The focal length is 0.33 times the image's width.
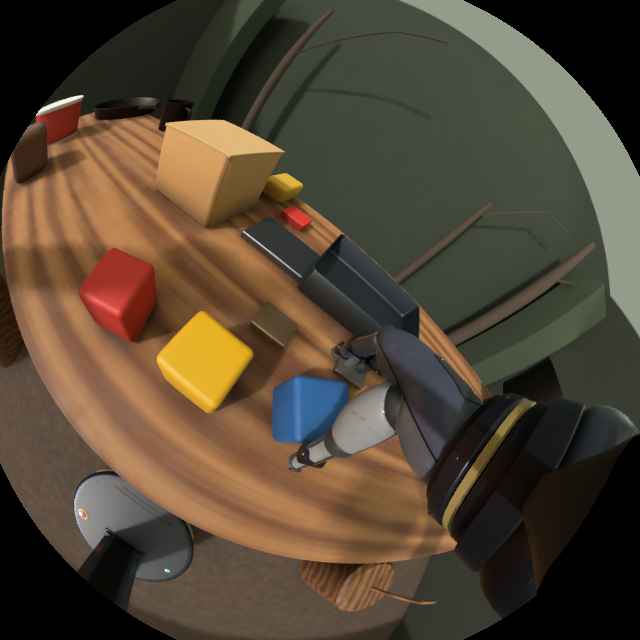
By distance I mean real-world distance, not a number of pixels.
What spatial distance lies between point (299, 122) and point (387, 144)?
37.63 inches

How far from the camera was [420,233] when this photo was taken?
1.948 metres

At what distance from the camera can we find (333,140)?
159.6 centimetres

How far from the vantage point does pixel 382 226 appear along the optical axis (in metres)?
2.068

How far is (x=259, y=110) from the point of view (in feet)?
4.231

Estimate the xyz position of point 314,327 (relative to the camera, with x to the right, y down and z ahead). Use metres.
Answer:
(-0.008, 0.010, 0.292)

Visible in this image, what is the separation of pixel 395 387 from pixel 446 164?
90.13 inches

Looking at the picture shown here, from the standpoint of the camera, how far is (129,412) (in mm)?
122

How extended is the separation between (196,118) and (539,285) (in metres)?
3.923

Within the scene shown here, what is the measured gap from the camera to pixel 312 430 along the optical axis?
15.6cm

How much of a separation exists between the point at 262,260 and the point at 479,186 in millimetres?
2289

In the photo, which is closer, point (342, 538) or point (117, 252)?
point (117, 252)

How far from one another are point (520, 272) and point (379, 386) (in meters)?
2.834

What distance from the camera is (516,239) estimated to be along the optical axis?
1453 mm

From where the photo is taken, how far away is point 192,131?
0.166 m

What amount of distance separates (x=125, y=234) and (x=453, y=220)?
2.406 m

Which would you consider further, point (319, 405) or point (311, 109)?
point (311, 109)

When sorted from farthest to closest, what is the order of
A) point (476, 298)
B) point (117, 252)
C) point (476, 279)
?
point (476, 298), point (476, 279), point (117, 252)

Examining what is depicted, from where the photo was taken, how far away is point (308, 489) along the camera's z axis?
0.176 meters

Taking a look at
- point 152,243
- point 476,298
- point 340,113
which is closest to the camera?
point 152,243

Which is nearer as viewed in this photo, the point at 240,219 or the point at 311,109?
the point at 240,219

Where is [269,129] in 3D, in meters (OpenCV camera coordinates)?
(-0.571, -2.154, 1.652)

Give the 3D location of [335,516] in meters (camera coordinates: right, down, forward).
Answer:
(0.018, 0.228, 0.169)
